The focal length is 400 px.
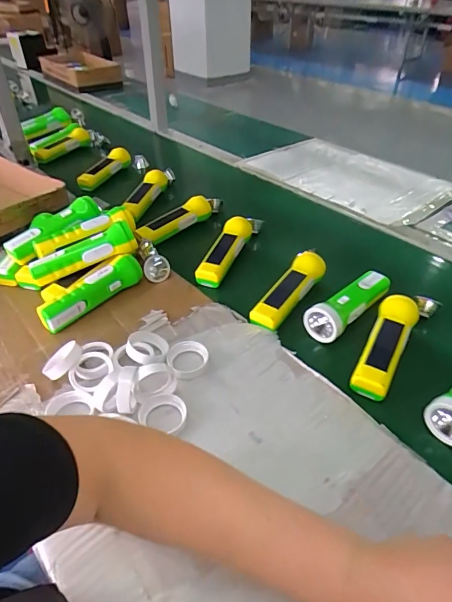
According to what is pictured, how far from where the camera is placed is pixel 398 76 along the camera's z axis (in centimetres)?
215.1

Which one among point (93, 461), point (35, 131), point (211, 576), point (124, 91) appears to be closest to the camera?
point (93, 461)

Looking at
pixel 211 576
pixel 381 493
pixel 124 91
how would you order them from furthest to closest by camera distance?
pixel 124 91 > pixel 381 493 > pixel 211 576

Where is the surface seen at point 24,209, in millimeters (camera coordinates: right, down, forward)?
(-322, -146, 645)

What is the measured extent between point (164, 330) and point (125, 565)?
28.1cm

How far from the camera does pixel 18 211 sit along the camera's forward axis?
0.617m

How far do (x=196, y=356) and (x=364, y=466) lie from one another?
0.766 feet

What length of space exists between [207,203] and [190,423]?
0.426 m

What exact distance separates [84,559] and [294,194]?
0.675 m

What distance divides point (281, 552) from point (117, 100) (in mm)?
1036

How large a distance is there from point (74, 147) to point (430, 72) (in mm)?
2033

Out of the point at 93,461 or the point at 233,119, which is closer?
the point at 93,461

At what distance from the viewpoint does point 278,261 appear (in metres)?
0.698

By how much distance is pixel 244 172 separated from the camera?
0.913m

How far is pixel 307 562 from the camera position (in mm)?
275

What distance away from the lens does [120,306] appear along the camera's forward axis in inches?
23.82

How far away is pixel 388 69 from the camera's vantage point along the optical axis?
7.222ft

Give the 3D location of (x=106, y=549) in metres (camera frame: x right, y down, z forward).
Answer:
(-0.104, 0.217, 0.352)

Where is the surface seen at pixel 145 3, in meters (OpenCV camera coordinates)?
(-0.224, -0.827, 1.118)

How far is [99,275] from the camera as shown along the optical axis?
22.64 inches

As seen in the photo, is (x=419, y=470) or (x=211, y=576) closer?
(x=211, y=576)

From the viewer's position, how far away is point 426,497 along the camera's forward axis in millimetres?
383

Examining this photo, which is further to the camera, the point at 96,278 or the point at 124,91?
the point at 124,91
